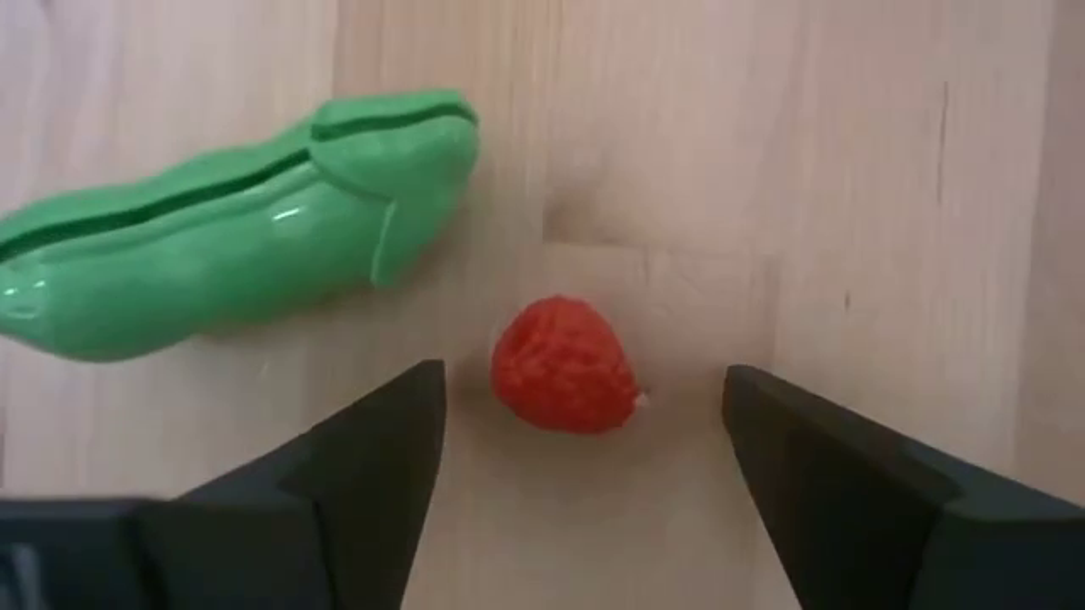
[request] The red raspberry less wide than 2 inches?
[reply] Yep.
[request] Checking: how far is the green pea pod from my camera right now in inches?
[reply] 3.5 inches.
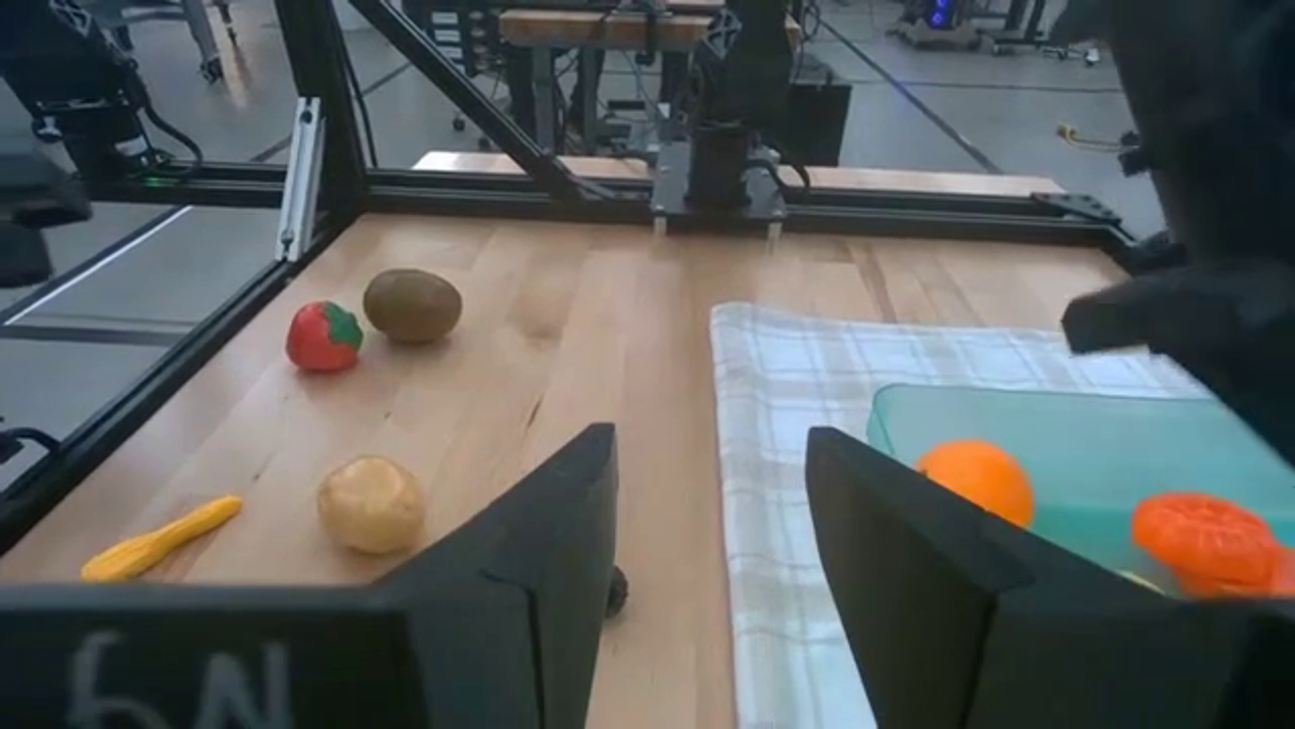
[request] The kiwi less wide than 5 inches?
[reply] Yep.
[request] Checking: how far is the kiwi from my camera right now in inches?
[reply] 17.1 inches.
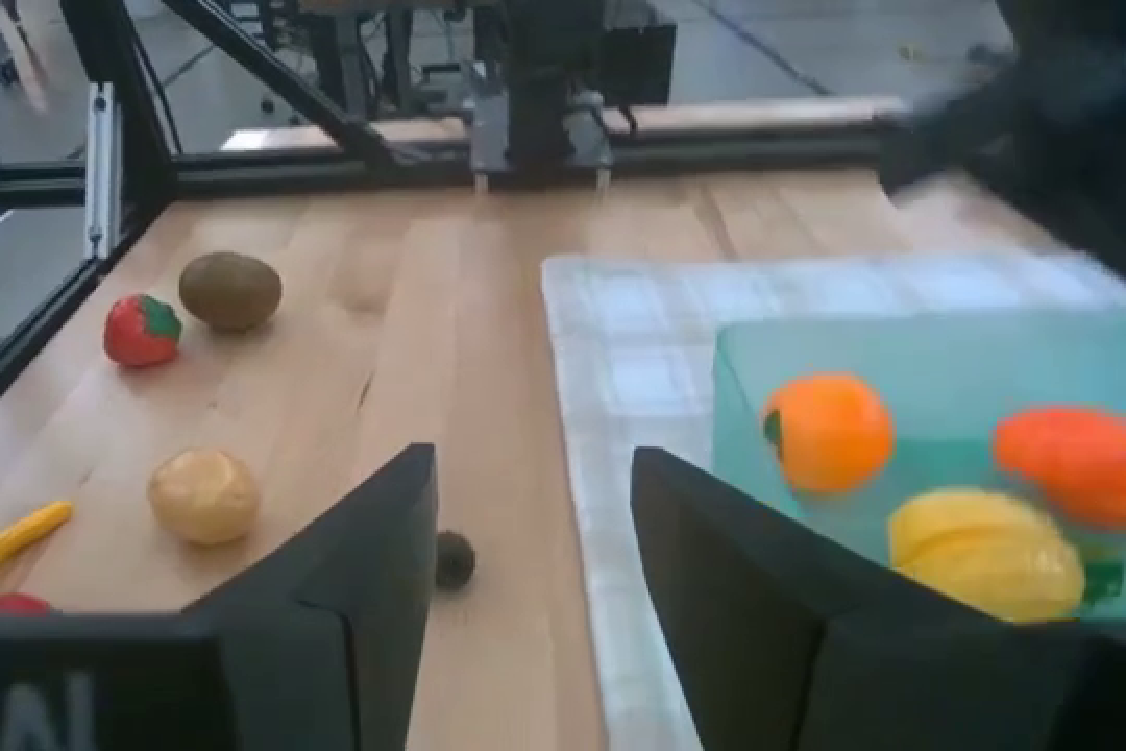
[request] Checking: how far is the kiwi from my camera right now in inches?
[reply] 16.8 inches.
